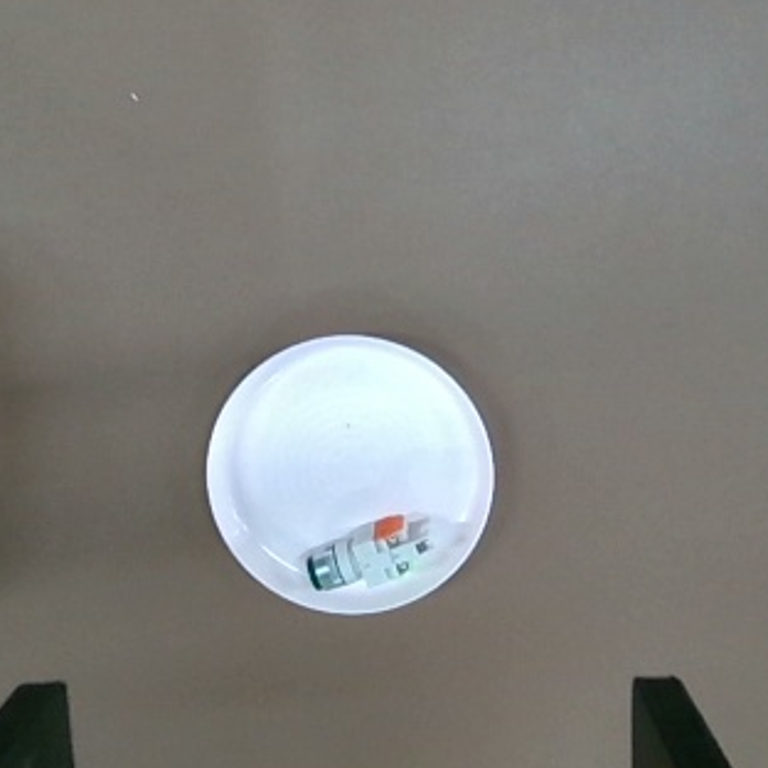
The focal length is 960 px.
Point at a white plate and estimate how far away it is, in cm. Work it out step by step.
Pixel: (345, 432)
Endpoints: (249, 375), (450, 575)
Size in the image = sqrt((450 - 249)**2 + (575 - 375)**2) = 284 px
Actual size ~ 18.1 cm
Depth = focal length * actual size / size in the image = 960 * 18.1 / 284 = 61.2 cm
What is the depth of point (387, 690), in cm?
65.2
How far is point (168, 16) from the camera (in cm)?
58.9
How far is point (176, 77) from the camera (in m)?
0.594
